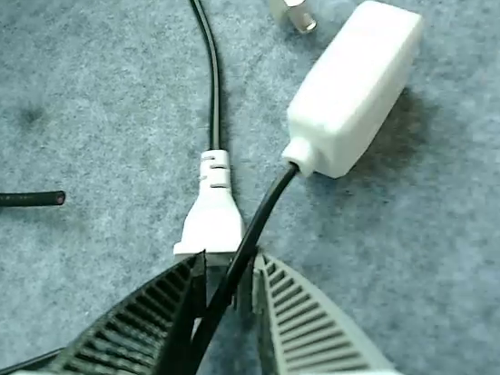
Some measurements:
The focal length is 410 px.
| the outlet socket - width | 0.028 m. |
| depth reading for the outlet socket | 0.113 m. |
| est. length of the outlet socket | 0.054 m. |
